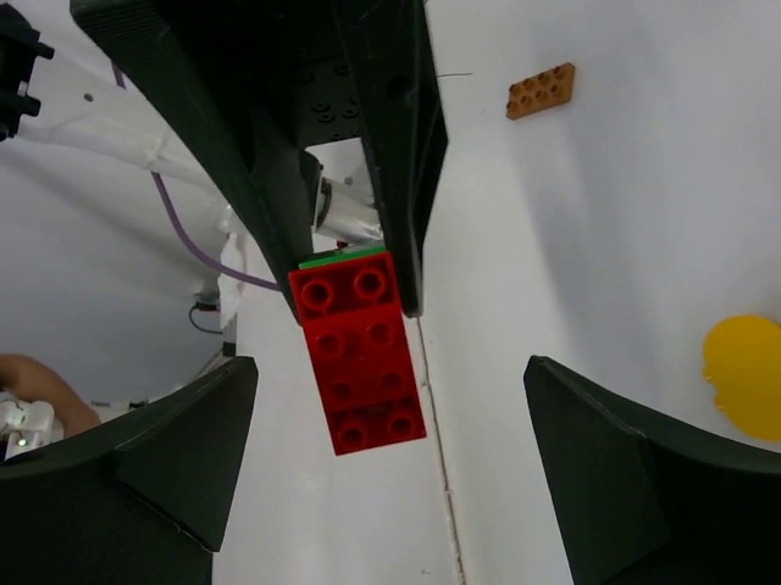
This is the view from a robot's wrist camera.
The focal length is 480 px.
> Tool tip moves 240 mm along its heading. Still short of the small orange brick afterwards? Answer yes or no.
Yes.
> In image terms, is the small orange brick left of the end effector? Answer yes or no.
No.
